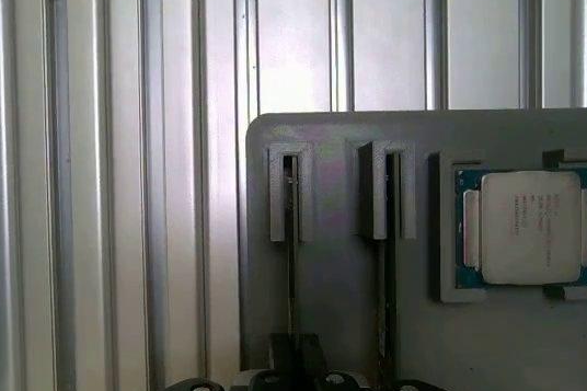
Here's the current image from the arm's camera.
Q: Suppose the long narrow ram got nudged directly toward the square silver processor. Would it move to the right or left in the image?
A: Right.
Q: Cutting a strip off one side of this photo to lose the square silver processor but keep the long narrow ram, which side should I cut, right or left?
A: Right.
